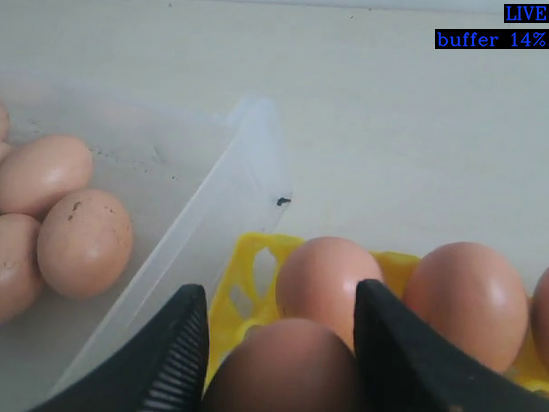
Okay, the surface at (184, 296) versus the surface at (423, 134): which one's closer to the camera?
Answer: The surface at (184, 296)
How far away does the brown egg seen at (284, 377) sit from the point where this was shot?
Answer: 8.2 centimetres
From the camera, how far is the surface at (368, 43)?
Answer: 34.8 centimetres
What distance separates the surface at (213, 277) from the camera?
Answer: 23.5 centimetres
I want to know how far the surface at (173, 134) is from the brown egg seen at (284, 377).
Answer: 19.8 centimetres
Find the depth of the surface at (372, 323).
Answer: 9.6 centimetres
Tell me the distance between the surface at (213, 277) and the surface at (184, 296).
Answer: 13.1 centimetres
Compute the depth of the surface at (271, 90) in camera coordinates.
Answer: 32.8 centimetres
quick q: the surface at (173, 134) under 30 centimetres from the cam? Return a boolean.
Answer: True
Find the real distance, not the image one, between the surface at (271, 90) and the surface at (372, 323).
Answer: 25.8 centimetres
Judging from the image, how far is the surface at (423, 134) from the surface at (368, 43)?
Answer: 10.4 centimetres
